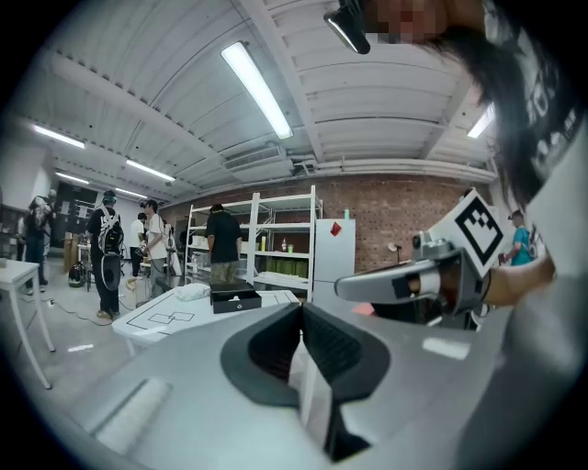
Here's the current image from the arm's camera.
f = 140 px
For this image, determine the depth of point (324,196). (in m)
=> 2.53 m
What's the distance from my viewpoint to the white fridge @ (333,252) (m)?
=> 1.78 m
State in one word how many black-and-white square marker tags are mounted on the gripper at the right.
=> One
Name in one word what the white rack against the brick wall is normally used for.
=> Storage
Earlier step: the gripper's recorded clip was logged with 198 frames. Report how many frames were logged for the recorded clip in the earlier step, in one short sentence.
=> The clip was logged with 198 frames.
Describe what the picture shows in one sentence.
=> A fisheye view from a gripper shows its dark jaws in front, a person leaning in at the right with another device bearing a square marker, and several people standing in a workshop with white tables, shelves and a brick wall.
